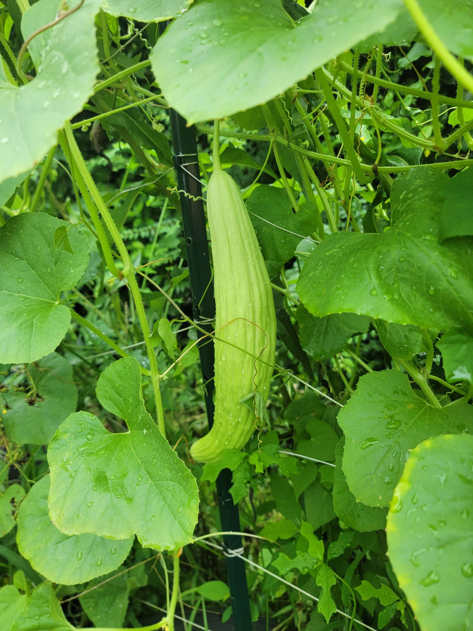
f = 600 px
Operator: How far from the camera would you say the armenian cucumber at (236,318) is (centimeters)?
Robot: 64.1 centimetres
Operator: In this picture, how far from the camera is the point at (83,426) (centimeters)?
Robot: 63.0 centimetres
Operator: i need the depth for the hairy green stem at (149,350)
[centimeters]
Robot: 64.2 centimetres
Operator: In this picture, how far from the camera is the large green leaf at (120,470) (centimeters)?
Robot: 59.7 centimetres
Operator: Distance from camera to the cucumber stem at (216,147): does it exceed 50 centimetres? (yes/no)
Robot: yes
